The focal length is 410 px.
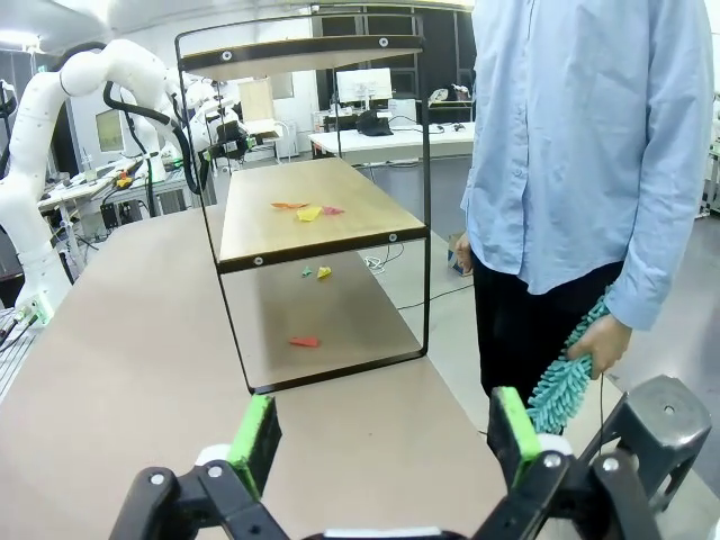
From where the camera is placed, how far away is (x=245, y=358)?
19.04 inches

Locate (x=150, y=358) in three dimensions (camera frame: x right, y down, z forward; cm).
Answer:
(-28.0, 10.5, 49.0)

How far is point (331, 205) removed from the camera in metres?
0.47

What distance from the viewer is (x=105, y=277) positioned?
73.1 cm

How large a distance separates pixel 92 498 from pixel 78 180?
287.1 cm

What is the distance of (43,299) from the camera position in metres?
0.80

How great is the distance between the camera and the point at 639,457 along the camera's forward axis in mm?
792

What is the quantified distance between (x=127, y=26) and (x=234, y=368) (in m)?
6.84

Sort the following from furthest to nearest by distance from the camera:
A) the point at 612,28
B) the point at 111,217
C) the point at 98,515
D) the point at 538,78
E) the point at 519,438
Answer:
the point at 111,217
the point at 538,78
the point at 612,28
the point at 98,515
the point at 519,438

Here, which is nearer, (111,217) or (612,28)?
(612,28)

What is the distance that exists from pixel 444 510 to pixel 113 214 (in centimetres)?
250.7

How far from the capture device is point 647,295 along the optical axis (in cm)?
43.5

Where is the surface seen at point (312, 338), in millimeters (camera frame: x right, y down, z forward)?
(-60, 75, 516)

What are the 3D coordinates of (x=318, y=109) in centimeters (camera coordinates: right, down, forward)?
(-58.2, -247.6, 554.3)

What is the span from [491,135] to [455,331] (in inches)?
57.73

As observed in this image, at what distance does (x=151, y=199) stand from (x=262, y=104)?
0.88 meters

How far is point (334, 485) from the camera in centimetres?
31.8

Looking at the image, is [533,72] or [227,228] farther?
[533,72]

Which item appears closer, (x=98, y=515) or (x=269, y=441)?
(x=269, y=441)

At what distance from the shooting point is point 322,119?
17.338 feet

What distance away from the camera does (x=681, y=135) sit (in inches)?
14.13

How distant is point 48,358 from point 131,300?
7.32 inches

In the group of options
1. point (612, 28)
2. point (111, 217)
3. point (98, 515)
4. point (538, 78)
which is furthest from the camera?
point (111, 217)
